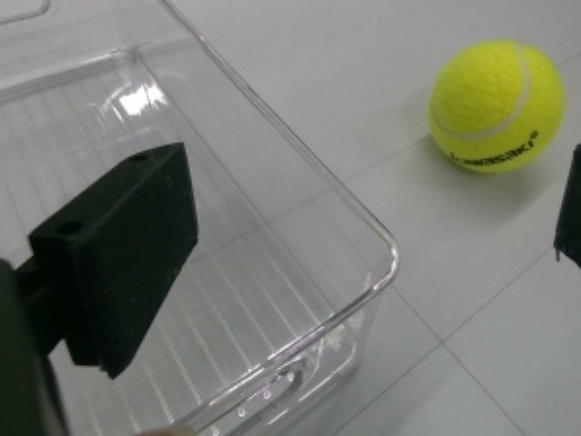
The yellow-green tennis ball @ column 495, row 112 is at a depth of 7.6 inches.
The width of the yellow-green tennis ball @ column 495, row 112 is 2.4 inches.
